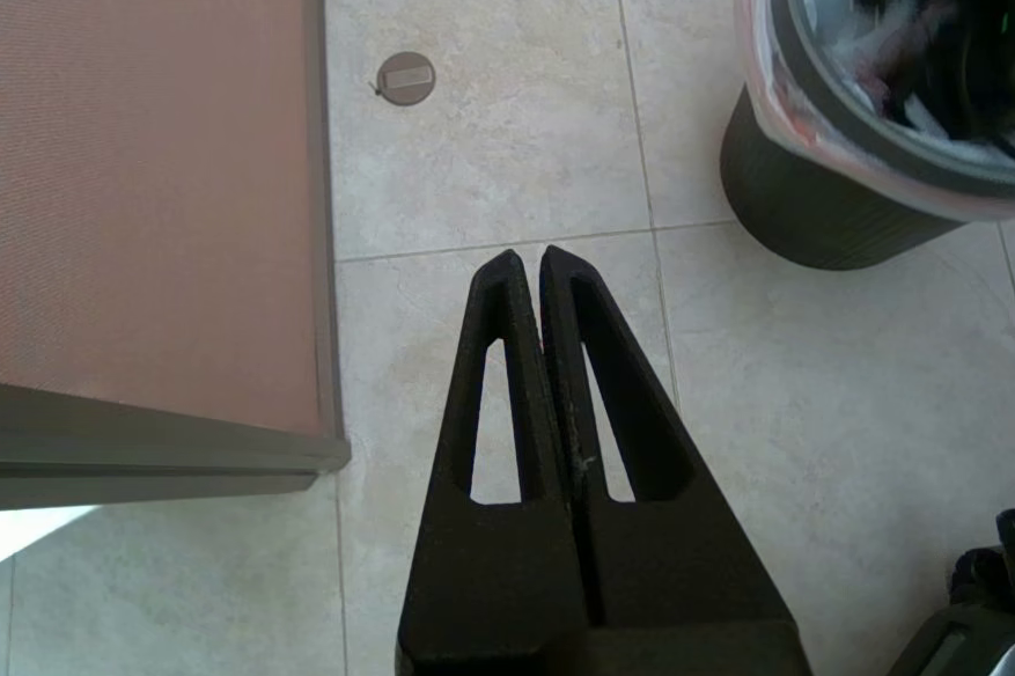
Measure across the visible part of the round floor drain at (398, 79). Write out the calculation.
True span ≈ 5.8 cm
Endpoints: (377, 79), (434, 79)
Span in the image = 434 - 377 = 57 px
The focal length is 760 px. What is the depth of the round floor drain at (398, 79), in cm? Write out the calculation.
Distance = focal length * true span / span in the image = 760 * 5.8 / 57 = 77.3 cm
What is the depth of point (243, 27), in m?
0.542
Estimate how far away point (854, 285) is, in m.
0.673
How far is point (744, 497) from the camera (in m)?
0.647
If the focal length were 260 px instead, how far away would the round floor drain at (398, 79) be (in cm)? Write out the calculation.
Distance = focal length * true span / span in the image = 260 * 5.8 / 57 = 26.5 cm
